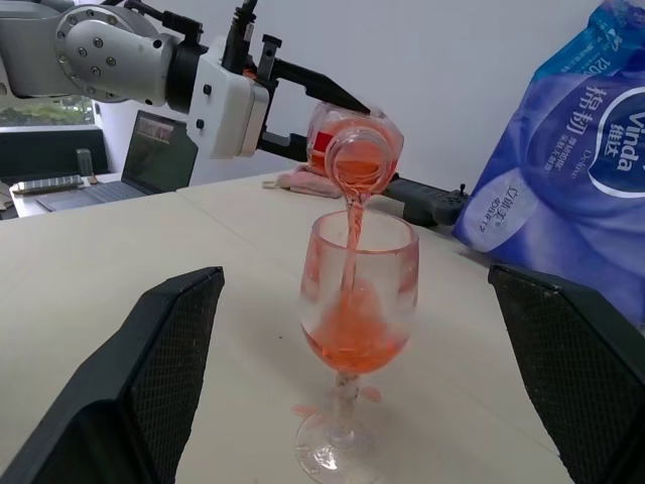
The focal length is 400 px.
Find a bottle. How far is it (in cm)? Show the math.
Location: (355, 148)
Endpoints: (307, 146), (399, 155)
Apparent size = √((399 - 307)² + (155 - 146)²) = 92 px
Physical size ≈ 6.2 cm
Depth = focal length × physical size / apparent size = 400 × 6.2 / 92 = 27.0 cm
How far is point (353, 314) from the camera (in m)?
0.23
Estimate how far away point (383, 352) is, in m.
0.24
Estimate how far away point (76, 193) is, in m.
1.04
